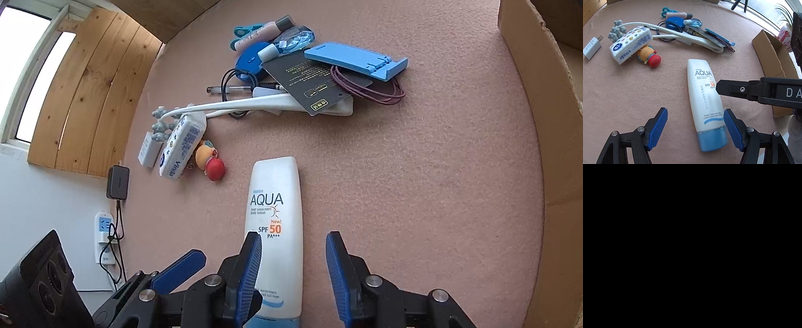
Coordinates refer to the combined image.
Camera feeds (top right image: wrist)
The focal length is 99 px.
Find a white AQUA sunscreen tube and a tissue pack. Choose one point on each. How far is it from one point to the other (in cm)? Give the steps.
White AQUA sunscreen tube: at (705, 96), depth ~ 13.0 cm
Tissue pack: at (631, 45), depth ~ 12.2 cm
Offset in the image plane ~ 13.6 cm
Depth offset = 13.0 - 12.2 = 0.8 cm
Total distance = sqrt(offset in the image plane**2 + depth offset**2) = sqrt(13.6**2 + 0.8**2) = 13.6 cm
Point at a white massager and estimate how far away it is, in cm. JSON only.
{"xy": [679, 37], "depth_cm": 17.7}
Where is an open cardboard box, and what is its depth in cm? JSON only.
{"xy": [774, 63], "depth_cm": 19.0}
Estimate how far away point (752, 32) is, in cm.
32.1
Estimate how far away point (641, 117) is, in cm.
12.1
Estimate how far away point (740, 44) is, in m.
0.249
